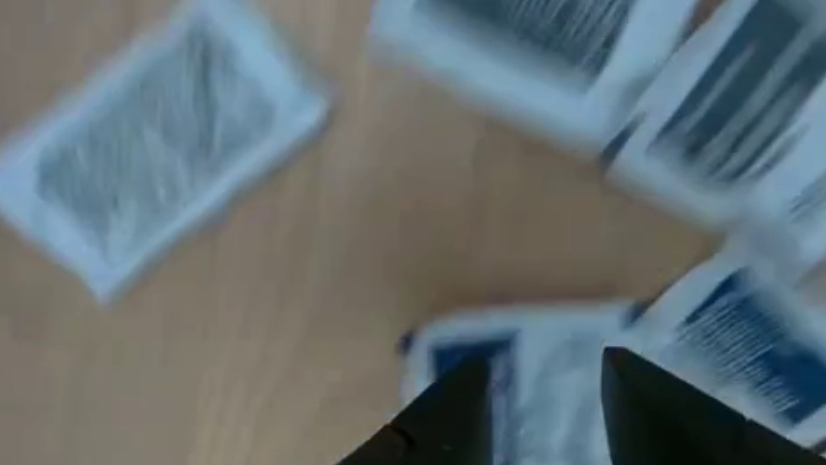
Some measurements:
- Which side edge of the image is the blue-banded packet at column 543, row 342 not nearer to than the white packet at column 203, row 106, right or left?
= left
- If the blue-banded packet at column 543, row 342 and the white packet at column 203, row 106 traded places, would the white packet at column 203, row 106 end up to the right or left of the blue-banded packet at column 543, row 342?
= right
